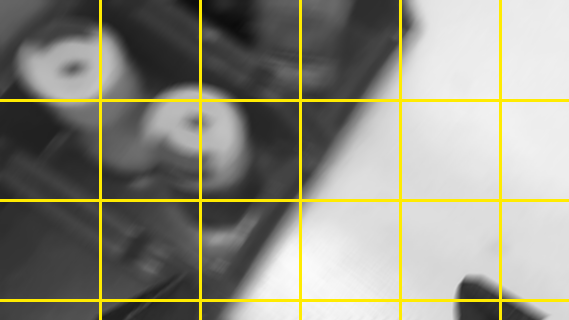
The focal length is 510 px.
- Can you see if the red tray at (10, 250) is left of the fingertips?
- Yes.
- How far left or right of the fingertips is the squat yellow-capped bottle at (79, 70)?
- Roughly 129 millimeters to the left.
